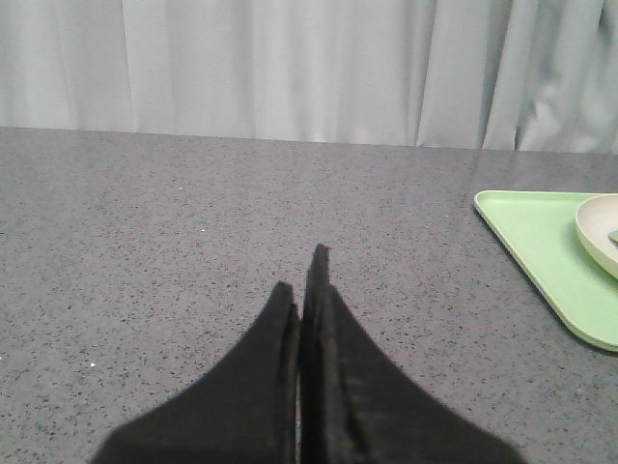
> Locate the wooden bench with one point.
No wooden bench in view, so I can't say.
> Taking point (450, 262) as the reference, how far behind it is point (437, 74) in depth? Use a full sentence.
In this image, point (437, 74) is behind point (450, 262) by roughly 23.4 centimetres.
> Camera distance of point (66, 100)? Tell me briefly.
The picture puts point (66, 100) at a depth of 71.0 centimetres.
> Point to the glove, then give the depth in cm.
I can't find the glove in this picture.
